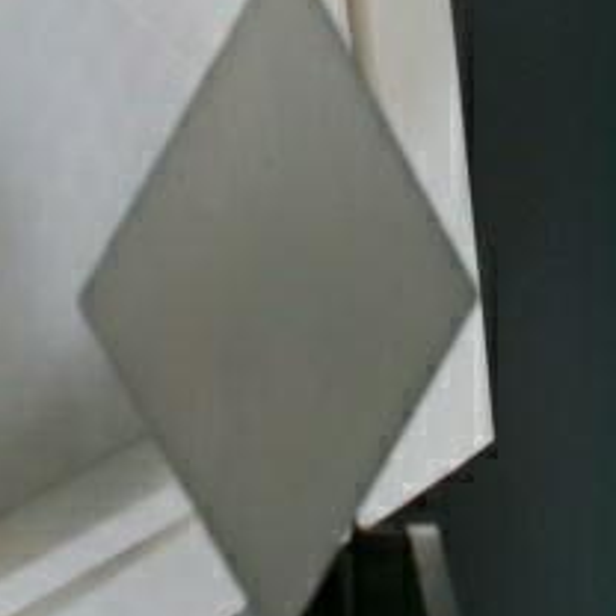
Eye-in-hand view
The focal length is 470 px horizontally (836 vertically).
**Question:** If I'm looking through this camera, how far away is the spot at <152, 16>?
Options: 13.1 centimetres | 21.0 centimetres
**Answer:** 13.1 centimetres

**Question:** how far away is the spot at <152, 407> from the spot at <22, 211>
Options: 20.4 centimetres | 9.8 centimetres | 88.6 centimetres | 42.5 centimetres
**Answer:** 9.8 centimetres

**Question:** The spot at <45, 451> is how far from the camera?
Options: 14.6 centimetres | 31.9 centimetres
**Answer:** 14.6 centimetres

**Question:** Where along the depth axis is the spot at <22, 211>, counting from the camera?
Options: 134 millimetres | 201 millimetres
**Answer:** 134 millimetres

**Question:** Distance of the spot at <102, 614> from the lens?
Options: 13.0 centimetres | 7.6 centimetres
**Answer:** 13.0 centimetres

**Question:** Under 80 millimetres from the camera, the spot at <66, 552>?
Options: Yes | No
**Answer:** No

